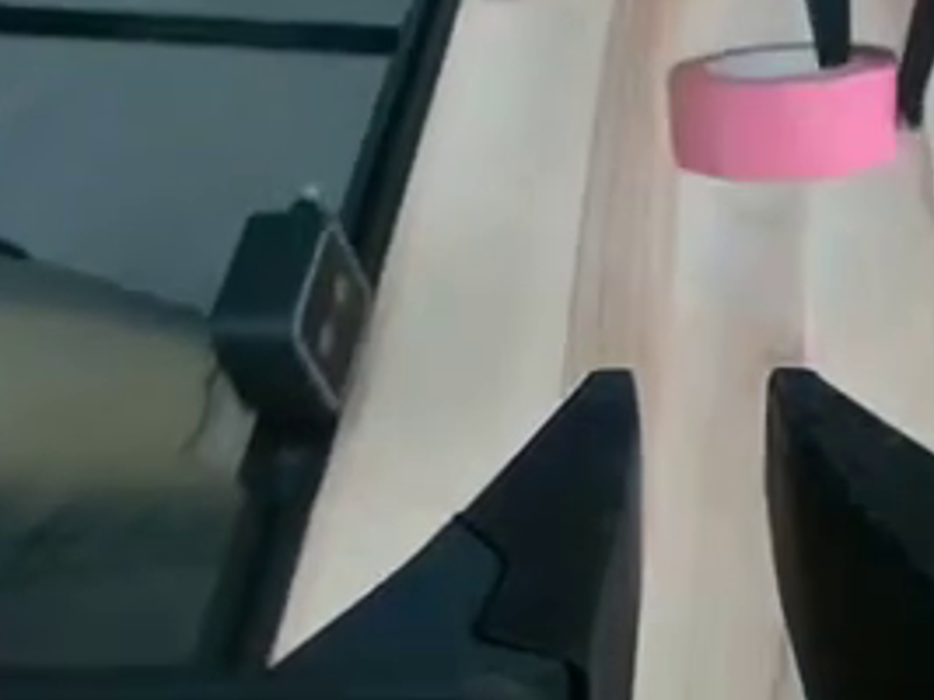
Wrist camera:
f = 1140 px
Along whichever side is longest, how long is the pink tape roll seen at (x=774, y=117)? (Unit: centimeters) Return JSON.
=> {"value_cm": 5.5}
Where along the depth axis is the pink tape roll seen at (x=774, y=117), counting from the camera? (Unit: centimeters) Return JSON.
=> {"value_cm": 27.3}
